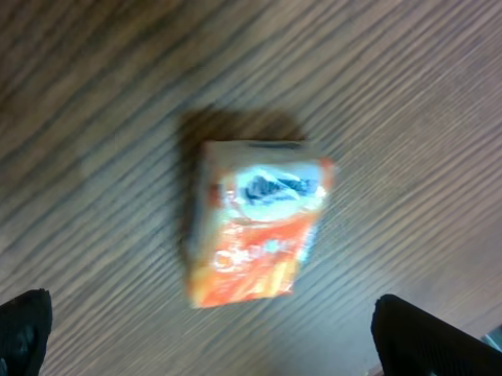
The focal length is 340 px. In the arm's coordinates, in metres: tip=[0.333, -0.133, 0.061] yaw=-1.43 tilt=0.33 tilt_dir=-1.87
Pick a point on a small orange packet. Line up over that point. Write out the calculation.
Small orange packet: pixel (265, 179)
Going straight down, the gripper lands at: (168, 189)
Error right in the image: about 0.033 m
Error up in the image: about 0.016 m
Image right, in the arm's axes = (cos(yaw), sin(yaw)) = (cos(-1.43), sin(-1.43)) = (0.140, -0.990)
Image up, in the arm's axes = (-sin(yaw), cos(yaw)) = (0.990, 0.140)
Move = error right * image right + error up * image up = 0.033 * (0.140, -0.990) + 0.016 * (0.990, 0.140) = (0.020, -0.030) m
Goal = tip + move = (0.333, -0.133) + (0.020, -0.030) = (0.353, -0.163) m
Length of the move = sqrt(0.020^2 + (-0.030)^2) = 0.036 m
Lined up before the move (within 0.02 m)? 0.036 >= 0.02, so no
